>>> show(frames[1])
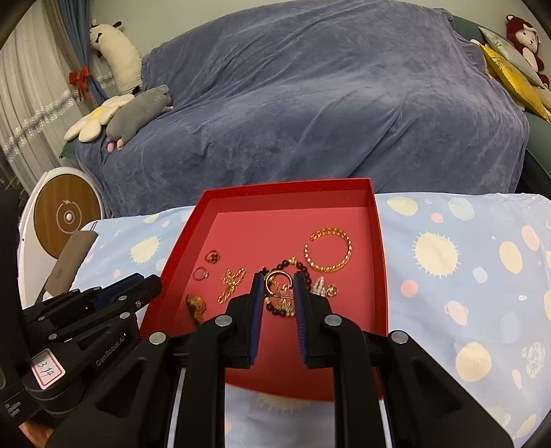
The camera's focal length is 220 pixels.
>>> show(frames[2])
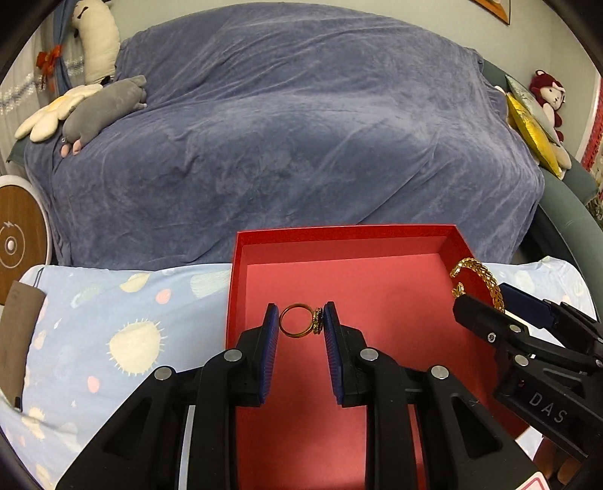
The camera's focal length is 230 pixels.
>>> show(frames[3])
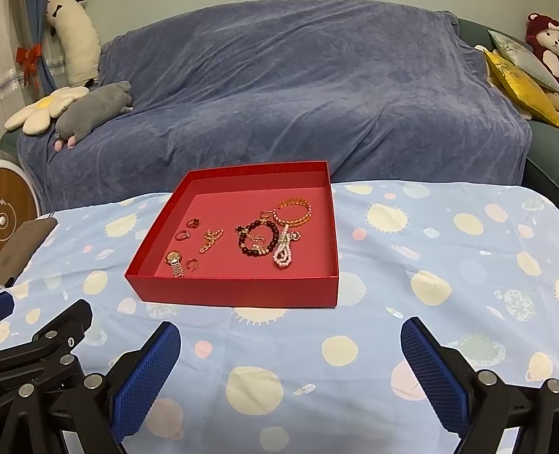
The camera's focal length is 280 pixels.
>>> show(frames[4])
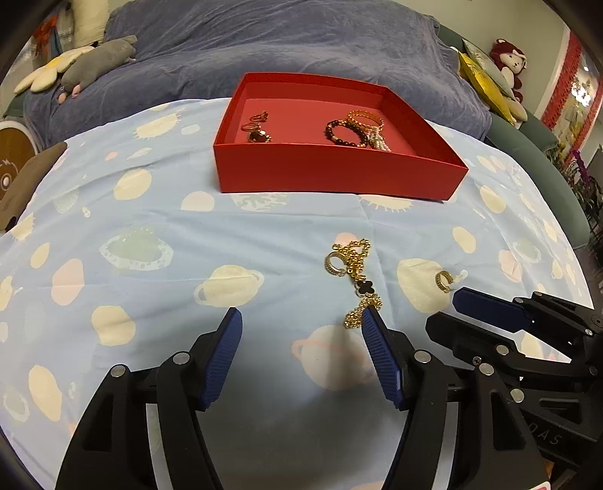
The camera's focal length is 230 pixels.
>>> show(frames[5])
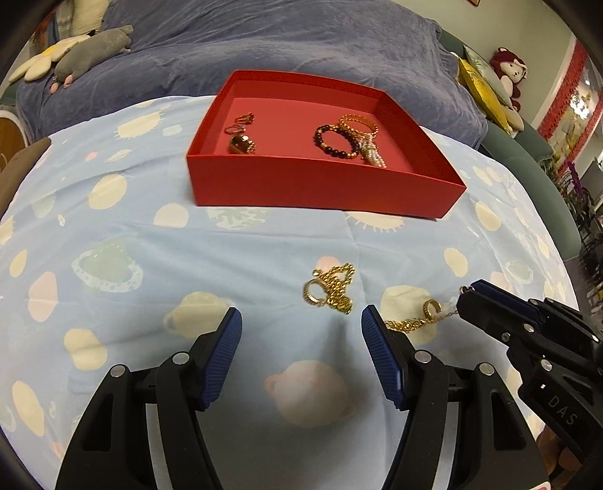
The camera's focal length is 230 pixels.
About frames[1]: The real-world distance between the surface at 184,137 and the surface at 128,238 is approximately 0.528 m.
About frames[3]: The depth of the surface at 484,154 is 0.792 m.
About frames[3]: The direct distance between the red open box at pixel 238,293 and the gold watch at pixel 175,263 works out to 0.126 m.
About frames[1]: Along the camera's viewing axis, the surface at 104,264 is 0.336 m out.
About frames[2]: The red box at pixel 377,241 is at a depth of 0.237 m.
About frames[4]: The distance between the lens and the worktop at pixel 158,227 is 0.160 m.
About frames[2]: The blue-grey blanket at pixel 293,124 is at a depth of 0.535 m.
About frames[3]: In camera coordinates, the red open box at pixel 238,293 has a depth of 0.279 m.
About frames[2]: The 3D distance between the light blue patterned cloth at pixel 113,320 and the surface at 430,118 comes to 0.978 m.
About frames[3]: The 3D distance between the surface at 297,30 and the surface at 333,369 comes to 1.333 m.
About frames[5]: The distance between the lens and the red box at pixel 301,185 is 0.166 m.
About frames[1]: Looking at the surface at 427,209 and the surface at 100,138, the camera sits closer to the surface at 427,209.
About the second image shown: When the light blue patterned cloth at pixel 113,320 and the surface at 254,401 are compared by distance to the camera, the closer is the surface at 254,401.
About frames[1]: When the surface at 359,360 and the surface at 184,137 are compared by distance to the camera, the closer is the surface at 359,360.
